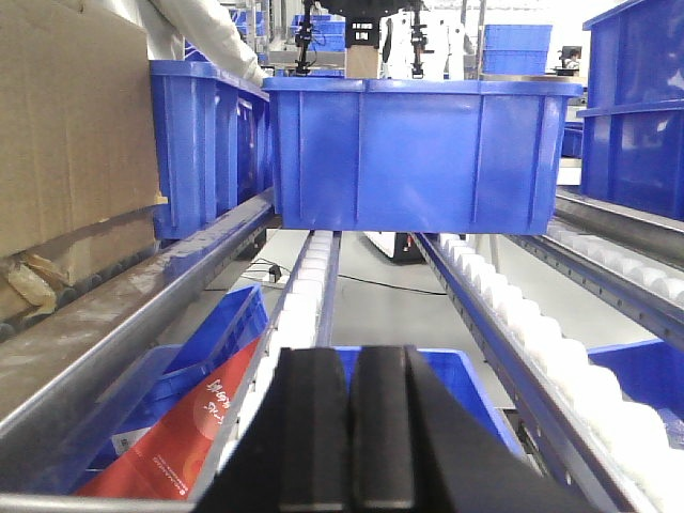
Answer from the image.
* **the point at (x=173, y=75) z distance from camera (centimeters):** 48.4
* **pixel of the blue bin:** (x=418, y=149)
